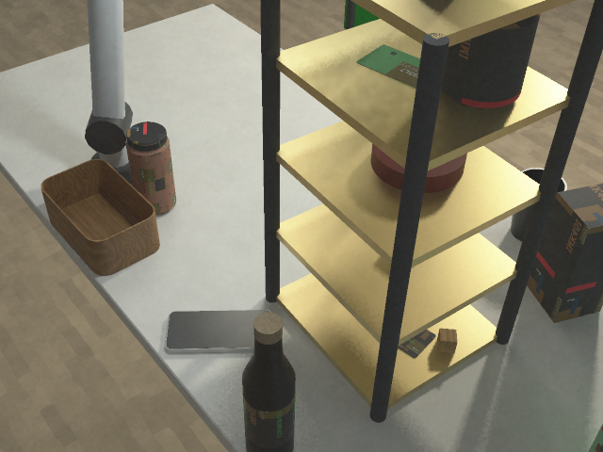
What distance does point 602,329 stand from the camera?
3.562 feet

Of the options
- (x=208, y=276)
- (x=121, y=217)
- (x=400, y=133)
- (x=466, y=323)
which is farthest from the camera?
(x=121, y=217)

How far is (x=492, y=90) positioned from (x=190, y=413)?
1.518 meters

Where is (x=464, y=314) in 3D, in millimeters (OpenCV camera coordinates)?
(236, 127, 1086)

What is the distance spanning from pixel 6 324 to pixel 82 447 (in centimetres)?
51.8

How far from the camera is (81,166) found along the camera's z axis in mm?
1230

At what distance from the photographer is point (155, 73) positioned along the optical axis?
157.8 cm

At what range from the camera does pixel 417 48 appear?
0.863 meters

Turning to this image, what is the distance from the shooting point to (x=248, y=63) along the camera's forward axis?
1617 millimetres

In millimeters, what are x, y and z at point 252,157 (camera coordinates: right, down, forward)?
(-90, -124, 1370)

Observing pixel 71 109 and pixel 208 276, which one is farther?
pixel 71 109

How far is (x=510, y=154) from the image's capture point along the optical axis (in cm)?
293.3

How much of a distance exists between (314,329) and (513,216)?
39.1 centimetres

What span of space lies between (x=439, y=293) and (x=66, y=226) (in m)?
0.582

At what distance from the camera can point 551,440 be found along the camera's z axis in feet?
3.112

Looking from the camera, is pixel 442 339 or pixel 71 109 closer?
pixel 442 339

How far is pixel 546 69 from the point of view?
3.421m
